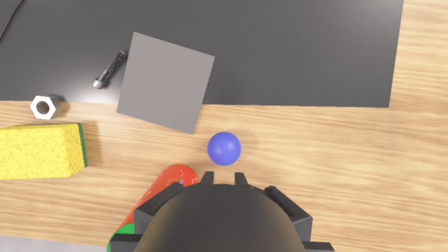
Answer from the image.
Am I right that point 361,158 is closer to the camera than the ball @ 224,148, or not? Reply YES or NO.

NO

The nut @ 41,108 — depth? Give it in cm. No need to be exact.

27 cm

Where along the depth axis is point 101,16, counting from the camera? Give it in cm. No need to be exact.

26 cm

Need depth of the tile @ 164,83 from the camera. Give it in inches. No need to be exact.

11 in

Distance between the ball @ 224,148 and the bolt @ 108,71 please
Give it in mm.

161 mm

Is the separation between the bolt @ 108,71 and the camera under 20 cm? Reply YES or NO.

NO

